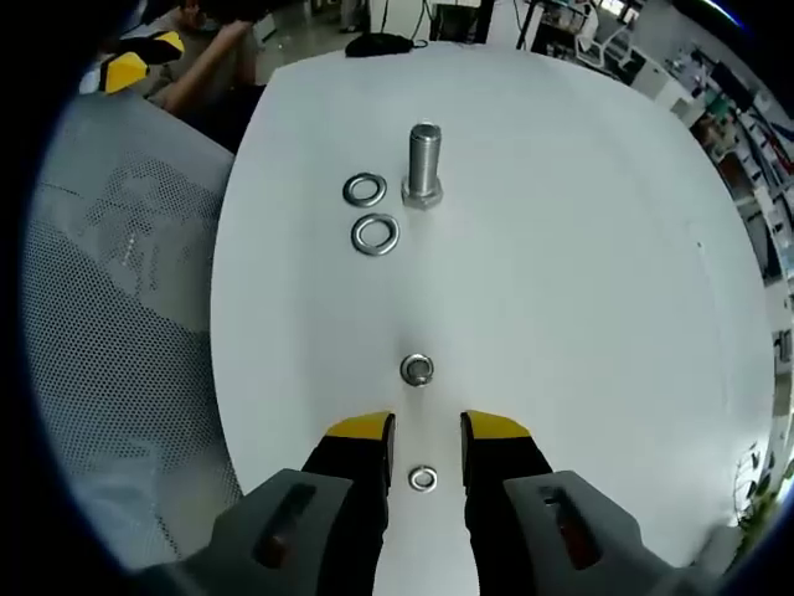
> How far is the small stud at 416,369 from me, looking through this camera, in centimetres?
16.8 centimetres.
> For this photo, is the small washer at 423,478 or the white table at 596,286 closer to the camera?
The small washer.
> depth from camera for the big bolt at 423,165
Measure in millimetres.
164 millimetres.
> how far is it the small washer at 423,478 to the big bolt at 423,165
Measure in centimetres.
21.4 centimetres.
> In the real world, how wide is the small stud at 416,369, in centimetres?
2.2 centimetres.
